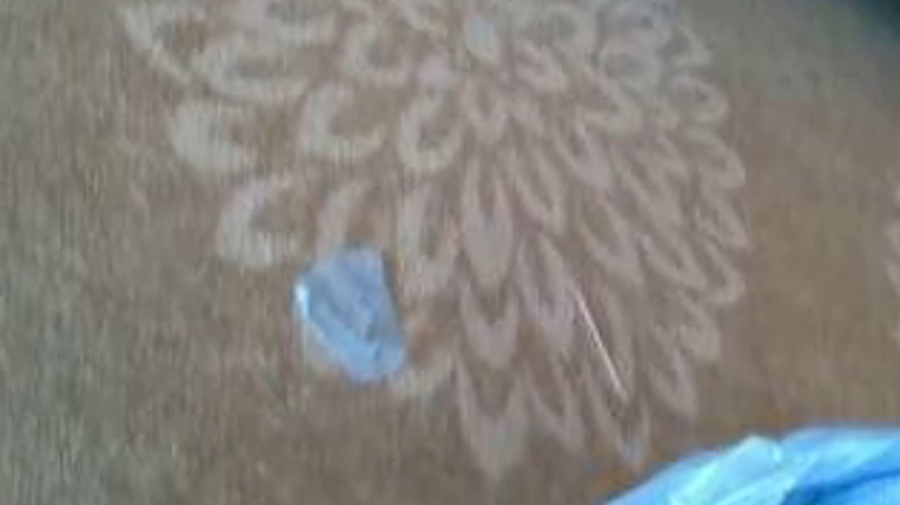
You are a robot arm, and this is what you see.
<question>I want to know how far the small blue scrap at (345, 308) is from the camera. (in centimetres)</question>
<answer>46.9 centimetres</answer>
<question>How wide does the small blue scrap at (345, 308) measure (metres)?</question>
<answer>0.046 metres</answer>
